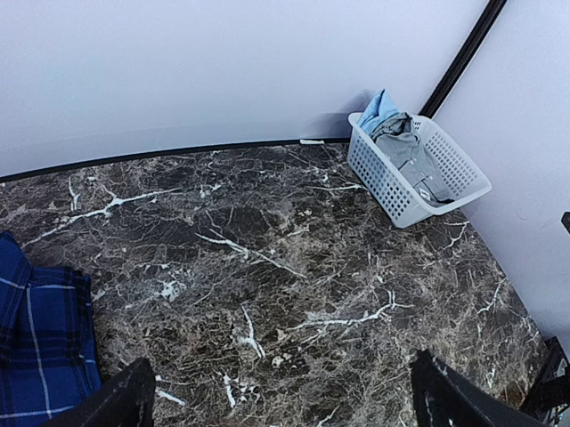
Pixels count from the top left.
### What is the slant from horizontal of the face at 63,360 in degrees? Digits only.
31

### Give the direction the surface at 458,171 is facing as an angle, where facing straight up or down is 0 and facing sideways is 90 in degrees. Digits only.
77

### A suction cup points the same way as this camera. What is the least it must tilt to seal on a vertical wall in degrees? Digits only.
46

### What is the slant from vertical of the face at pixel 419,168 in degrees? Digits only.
81

